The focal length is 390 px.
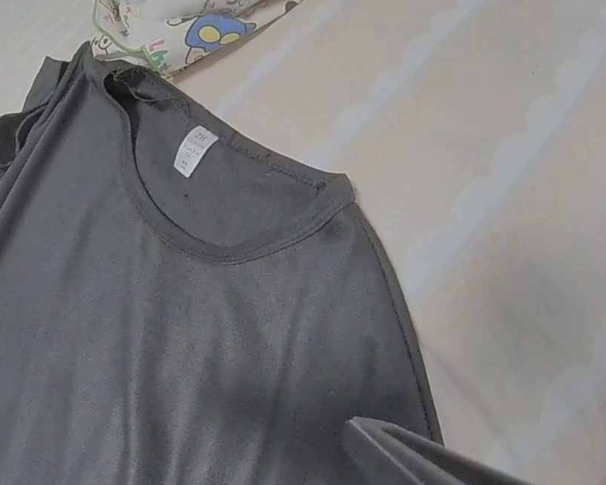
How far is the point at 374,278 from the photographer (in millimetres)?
168

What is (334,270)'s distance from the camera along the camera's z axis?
0.573 feet

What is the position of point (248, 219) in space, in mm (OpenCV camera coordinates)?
(-27, -12, 198)

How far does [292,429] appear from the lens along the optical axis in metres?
0.150

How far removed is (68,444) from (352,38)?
28.7cm

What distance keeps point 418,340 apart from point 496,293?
3.5cm

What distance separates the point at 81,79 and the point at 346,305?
0.301 meters

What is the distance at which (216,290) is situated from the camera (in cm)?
18.6

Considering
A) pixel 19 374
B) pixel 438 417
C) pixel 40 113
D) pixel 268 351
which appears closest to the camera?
pixel 438 417

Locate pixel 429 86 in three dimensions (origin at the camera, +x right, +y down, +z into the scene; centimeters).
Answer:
(6.8, -7.8, 20.0)

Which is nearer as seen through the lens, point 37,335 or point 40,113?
point 37,335

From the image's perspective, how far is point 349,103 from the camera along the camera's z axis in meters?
0.210

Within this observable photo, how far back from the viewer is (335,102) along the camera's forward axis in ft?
0.701

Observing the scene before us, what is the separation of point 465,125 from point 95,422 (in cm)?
23.6

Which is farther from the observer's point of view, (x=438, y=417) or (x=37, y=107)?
(x=37, y=107)

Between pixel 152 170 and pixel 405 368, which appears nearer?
pixel 405 368

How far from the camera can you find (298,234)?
186mm

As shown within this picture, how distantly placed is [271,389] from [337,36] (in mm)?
204

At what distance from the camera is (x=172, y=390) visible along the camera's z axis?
16.9 cm

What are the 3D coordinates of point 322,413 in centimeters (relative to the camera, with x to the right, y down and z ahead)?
(1.0, 6.6, 15.0)

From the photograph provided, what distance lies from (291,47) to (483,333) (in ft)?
0.640

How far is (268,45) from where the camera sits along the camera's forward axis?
0.810 ft

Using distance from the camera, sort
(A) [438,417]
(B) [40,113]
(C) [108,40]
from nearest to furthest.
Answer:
(A) [438,417] < (C) [108,40] < (B) [40,113]
